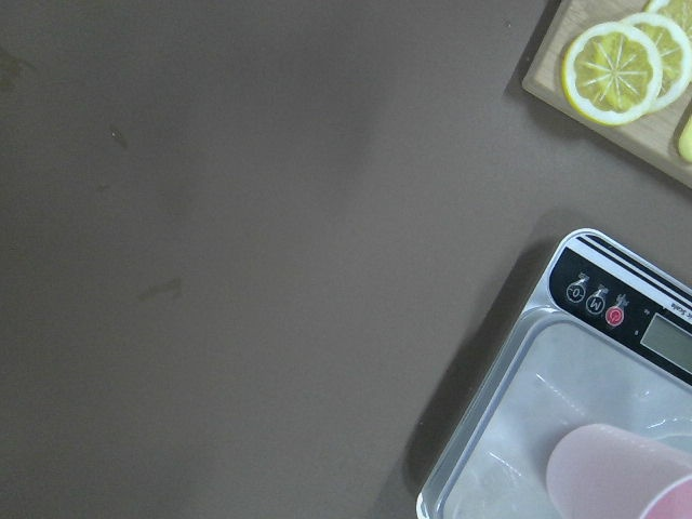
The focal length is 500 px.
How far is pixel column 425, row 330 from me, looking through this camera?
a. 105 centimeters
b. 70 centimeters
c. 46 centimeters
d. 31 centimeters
d. 31 centimeters
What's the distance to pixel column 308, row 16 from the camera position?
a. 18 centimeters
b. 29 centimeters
b. 29 centimeters
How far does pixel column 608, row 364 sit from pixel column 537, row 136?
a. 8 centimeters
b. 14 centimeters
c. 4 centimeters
b. 14 centimeters
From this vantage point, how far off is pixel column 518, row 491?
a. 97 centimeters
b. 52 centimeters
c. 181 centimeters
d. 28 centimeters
d. 28 centimeters
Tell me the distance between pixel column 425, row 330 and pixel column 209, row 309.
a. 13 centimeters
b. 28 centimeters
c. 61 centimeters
a. 13 centimeters
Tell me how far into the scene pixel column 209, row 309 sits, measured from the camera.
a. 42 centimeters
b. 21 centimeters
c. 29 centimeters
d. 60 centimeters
c. 29 centimeters
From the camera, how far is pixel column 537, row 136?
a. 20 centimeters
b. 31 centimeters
b. 31 centimeters
